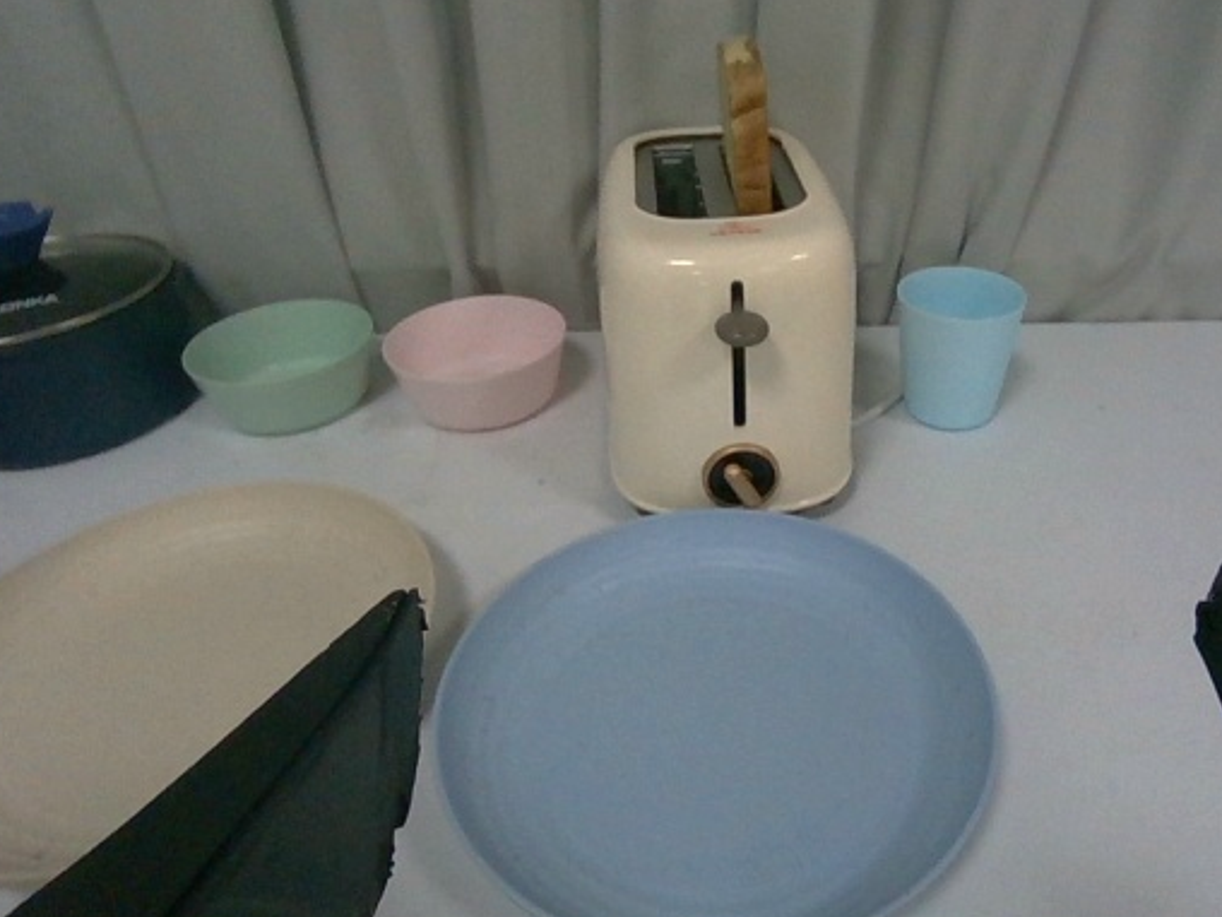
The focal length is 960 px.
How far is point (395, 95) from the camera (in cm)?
63.2
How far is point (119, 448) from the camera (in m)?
0.61
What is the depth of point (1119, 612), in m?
0.47
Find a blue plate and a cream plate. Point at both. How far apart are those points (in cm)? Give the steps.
Blue plate: at (715, 720), depth ≈ 40.9 cm
Cream plate: at (143, 648), depth ≈ 45.3 cm
Gap across the image ≈ 27.3 cm
Depth gap = 45.3 - 40.9 = 4.4 cm
Straight-line distance = sqrt(gap across the image^2 + depth gap^2) = sqrt(27.3^2 + 4.4^2) = 27.7 cm
